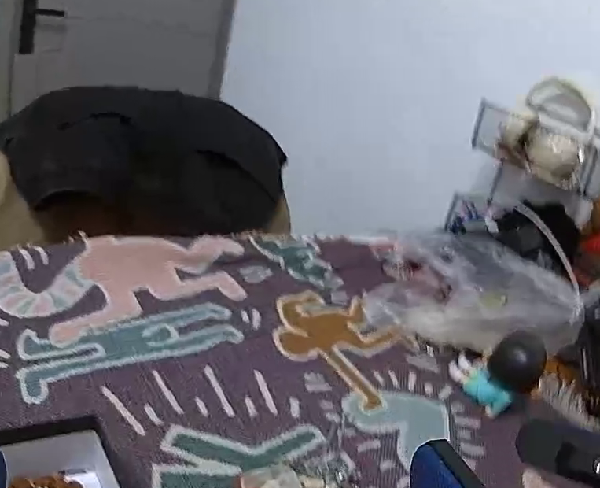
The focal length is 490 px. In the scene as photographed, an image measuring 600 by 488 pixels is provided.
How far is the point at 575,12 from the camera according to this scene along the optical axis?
799 millimetres

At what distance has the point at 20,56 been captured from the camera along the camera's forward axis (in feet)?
4.402

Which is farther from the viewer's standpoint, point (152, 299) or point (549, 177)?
point (549, 177)

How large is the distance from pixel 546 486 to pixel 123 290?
0.480 metres

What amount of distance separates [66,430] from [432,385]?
36.5 cm

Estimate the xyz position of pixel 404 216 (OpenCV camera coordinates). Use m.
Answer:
(0.270, -0.072, 1.229)

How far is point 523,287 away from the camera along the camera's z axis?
0.556 metres

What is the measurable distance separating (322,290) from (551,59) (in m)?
0.727

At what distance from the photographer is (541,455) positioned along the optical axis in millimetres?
158

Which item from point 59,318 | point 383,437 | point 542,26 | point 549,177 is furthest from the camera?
point 542,26

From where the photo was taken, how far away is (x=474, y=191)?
1059mm

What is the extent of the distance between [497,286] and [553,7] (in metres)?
0.680

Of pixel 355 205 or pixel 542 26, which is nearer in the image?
pixel 542 26

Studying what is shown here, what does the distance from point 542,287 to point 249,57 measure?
57.26 inches

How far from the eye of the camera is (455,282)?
0.581m

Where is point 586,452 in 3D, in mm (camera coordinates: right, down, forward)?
(108, 69, 142)

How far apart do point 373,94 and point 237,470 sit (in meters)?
1.136

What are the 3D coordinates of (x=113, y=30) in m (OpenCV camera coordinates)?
(-0.622, -0.782, 1.518)

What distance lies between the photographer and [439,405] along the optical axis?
17.76 inches

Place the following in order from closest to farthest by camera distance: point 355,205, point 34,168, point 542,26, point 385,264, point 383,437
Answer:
point 383,437
point 34,168
point 385,264
point 542,26
point 355,205

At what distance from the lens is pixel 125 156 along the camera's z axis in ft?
2.309

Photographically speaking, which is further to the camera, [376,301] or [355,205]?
[355,205]

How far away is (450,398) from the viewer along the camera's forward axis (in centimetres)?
46.8
